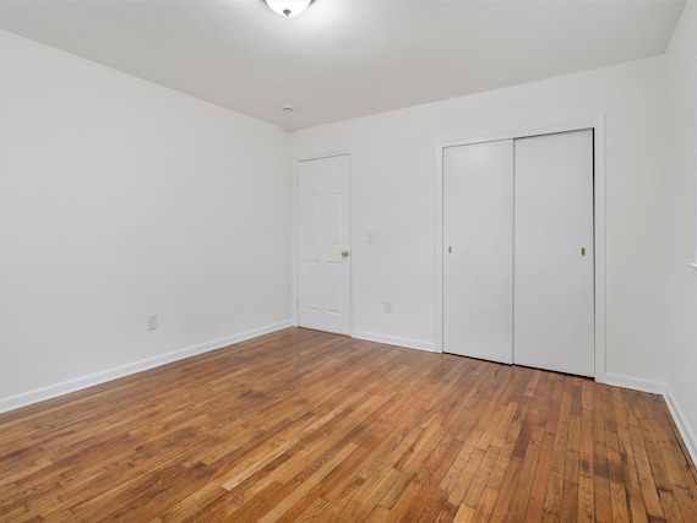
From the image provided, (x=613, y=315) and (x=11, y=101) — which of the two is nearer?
(x=11, y=101)

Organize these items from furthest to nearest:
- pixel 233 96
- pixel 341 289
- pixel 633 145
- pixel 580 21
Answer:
pixel 341 289
pixel 233 96
pixel 633 145
pixel 580 21

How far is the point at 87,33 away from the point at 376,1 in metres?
1.88

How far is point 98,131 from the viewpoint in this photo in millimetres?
2825

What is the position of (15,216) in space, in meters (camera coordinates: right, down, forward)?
(-2.23, -0.30, 2.41)

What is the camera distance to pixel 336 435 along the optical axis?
216 cm

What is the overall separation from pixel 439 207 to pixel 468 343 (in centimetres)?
133

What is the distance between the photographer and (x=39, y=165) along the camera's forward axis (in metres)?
2.52

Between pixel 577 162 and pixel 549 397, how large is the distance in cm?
185

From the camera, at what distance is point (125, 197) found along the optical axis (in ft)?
9.92

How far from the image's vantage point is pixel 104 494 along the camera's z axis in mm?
1622

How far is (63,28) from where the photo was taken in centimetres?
232

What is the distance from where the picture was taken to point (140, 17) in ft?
7.27

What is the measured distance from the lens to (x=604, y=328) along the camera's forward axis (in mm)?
3036

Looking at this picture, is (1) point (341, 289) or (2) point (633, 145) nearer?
(2) point (633, 145)

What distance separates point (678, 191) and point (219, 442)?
3185mm

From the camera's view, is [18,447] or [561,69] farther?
[561,69]

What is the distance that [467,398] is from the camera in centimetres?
269

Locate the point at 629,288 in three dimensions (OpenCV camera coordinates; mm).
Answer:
(2123, 205, 2957)

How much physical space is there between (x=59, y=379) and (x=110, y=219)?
1.24 meters

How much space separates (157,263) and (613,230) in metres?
3.75

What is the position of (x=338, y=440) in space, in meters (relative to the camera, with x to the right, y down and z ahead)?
(-0.06, 1.00, 2.10)

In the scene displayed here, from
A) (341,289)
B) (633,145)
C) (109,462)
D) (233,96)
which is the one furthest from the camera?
(341,289)
